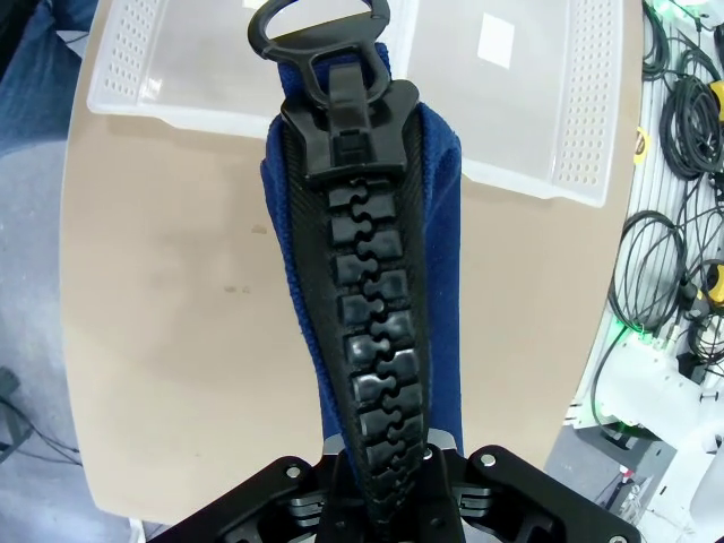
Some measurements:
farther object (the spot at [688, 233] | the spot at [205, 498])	The spot at [688, 233].
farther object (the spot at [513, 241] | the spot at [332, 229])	The spot at [513, 241].
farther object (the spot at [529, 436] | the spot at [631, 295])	The spot at [631, 295].
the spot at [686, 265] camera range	0.603 metres.
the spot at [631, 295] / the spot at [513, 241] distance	0.427 metres.
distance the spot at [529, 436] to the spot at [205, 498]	0.409 metres.
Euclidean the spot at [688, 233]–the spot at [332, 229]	0.881 metres.
